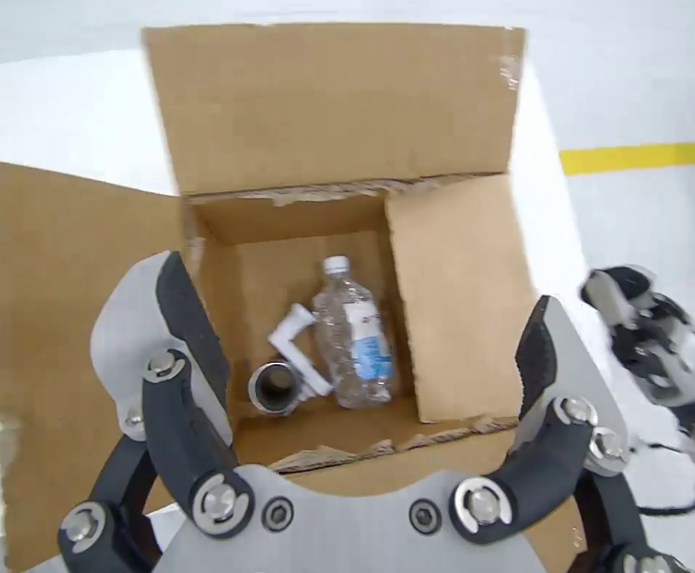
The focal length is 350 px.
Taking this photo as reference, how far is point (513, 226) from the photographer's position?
334 mm

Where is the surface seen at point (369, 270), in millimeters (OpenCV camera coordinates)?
(29, -21, 461)

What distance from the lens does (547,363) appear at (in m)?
0.09

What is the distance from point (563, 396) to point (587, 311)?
20.53 inches

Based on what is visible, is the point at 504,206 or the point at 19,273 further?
the point at 504,206

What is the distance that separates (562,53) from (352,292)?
1562 millimetres

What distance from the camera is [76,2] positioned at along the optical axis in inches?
41.76

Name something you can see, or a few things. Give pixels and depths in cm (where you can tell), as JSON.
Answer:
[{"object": "white pipe fitting", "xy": [283, 337], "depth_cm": 40.8}, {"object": "dark metal cylinder", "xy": [273, 390], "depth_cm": 40.1}, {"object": "clear plastic bottle", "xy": [353, 346]}]

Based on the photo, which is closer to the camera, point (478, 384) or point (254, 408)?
point (478, 384)

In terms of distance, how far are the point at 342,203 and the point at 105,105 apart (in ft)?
1.19

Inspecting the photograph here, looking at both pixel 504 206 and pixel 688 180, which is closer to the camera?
pixel 504 206

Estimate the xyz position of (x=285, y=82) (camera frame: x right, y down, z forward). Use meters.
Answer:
(-0.048, -0.159, 0.262)

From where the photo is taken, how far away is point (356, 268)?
18.04 inches

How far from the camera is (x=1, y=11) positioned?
101.3cm

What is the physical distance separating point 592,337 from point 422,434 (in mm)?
352

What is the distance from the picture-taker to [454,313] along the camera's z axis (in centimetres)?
32.9

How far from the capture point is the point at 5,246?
203 mm

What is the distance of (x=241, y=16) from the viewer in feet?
3.75
